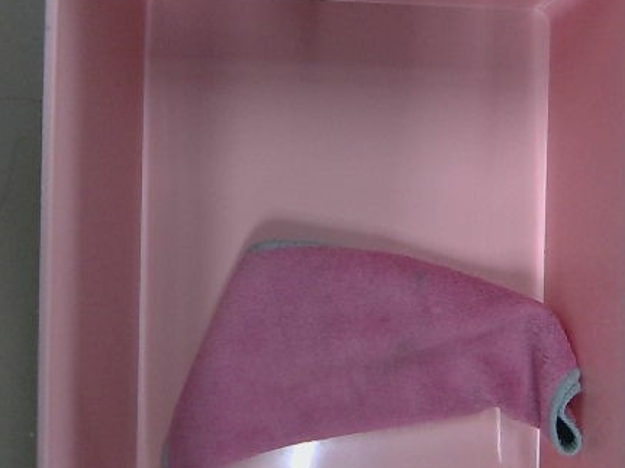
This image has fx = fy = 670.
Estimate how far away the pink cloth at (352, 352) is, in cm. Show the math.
True size ≈ 19.2 cm
Opposite edges: (195, 363), (565, 339)
Apparent size = √((565 - 195)² + (363 - 339)²) = 371 px
Distance from the camera = focal length × true size / apparent size = 670 × 19.2 / 371 = 34.7 cm
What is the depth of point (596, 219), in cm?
32.2
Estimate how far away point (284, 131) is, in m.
0.366
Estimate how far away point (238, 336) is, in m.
0.348
